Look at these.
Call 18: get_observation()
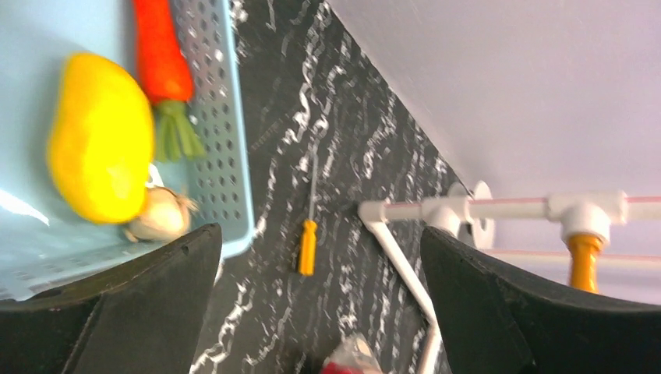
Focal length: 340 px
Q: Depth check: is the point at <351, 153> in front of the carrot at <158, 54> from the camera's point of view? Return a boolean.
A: False
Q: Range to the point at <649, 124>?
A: 59.9 cm.
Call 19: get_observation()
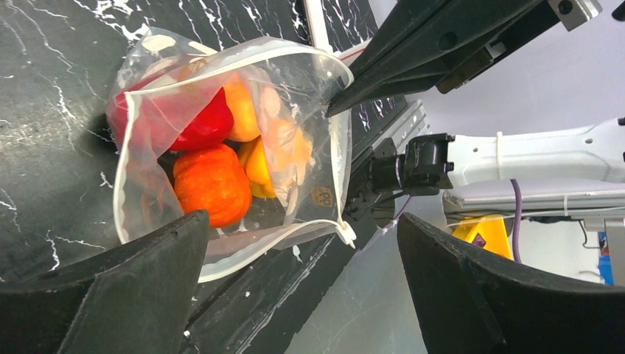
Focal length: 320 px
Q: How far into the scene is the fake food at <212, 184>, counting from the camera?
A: 27.1 cm.
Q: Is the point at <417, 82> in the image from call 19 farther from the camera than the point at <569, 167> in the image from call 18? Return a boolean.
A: False
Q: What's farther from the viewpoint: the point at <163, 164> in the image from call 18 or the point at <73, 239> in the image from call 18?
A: The point at <163, 164> in the image from call 18.
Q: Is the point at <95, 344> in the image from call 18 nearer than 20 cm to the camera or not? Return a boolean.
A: True
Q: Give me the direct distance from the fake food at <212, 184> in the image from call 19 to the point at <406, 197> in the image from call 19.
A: 50.0 cm.
